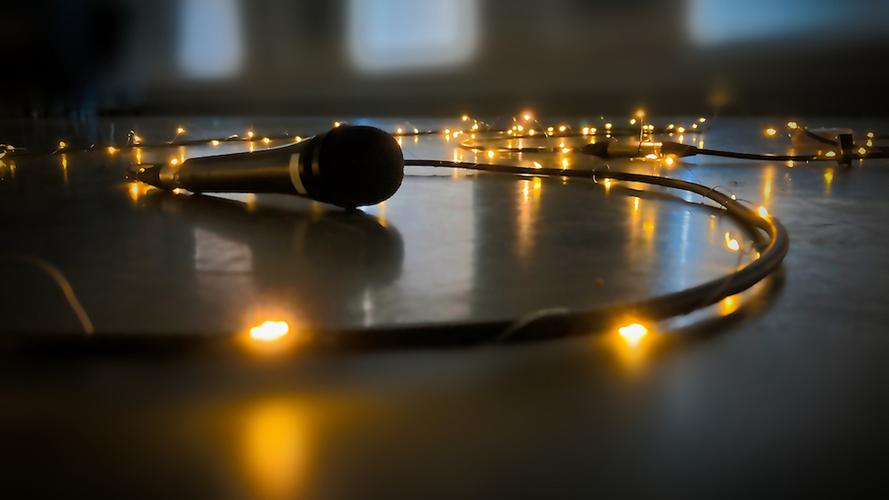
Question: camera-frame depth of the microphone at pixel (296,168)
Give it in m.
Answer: 0.587 meters

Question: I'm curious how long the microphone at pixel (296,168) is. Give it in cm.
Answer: 16.5 centimeters

